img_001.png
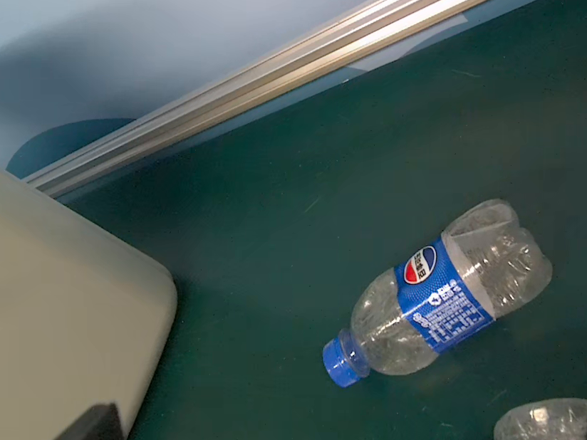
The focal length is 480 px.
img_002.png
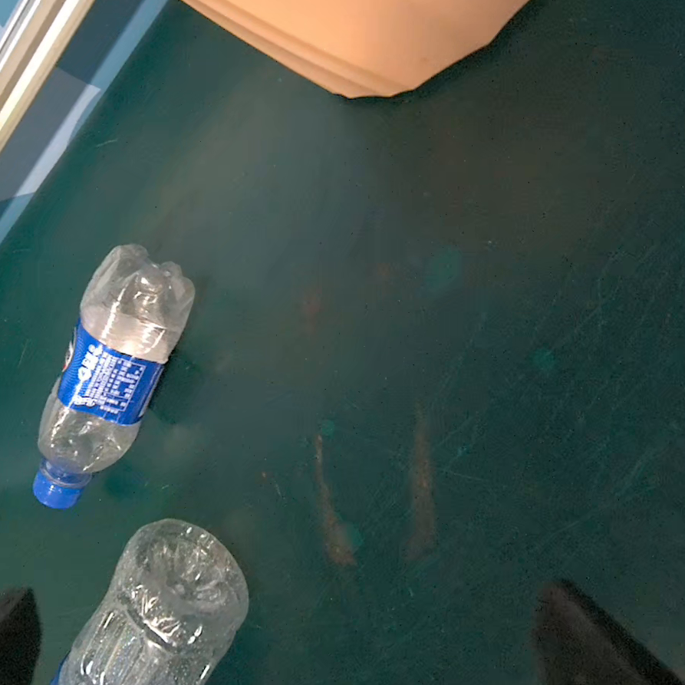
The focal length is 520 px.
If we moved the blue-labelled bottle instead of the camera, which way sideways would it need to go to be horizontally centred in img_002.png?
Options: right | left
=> right
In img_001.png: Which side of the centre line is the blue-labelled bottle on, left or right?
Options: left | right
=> right
